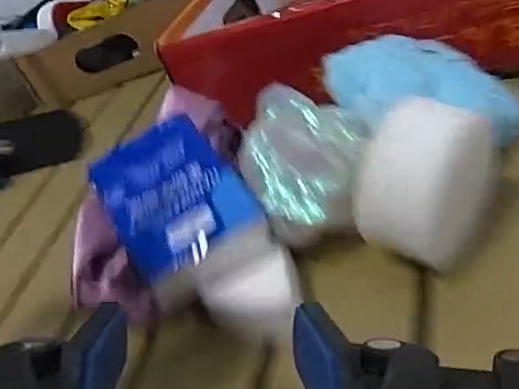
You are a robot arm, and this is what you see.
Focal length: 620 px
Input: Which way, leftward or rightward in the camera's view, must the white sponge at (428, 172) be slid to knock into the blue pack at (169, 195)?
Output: leftward
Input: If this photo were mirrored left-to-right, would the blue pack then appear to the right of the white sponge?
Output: yes
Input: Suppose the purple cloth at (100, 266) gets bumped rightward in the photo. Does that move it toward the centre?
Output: yes
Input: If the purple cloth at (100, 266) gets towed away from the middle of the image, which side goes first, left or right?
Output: left
